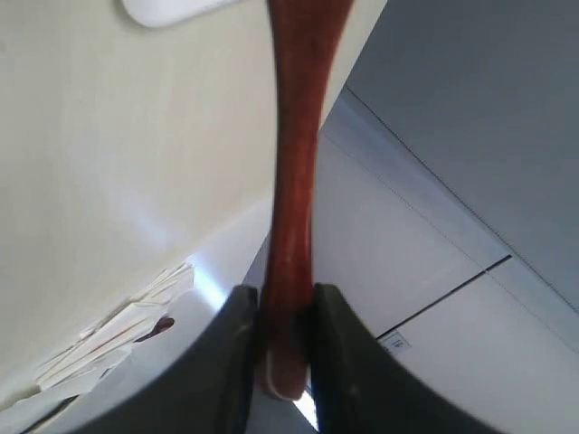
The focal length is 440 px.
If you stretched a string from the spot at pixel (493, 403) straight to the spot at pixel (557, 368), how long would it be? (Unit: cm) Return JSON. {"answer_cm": 27.6}
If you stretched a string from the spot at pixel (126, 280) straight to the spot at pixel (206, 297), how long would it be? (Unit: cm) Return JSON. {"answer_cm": 38.9}
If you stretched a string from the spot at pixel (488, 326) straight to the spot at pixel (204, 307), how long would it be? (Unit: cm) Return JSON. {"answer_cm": 68.5}
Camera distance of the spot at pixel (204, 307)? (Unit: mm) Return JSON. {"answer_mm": 950}
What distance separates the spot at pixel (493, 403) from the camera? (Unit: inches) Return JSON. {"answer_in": 48.6}
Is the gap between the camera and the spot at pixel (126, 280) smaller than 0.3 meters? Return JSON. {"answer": false}
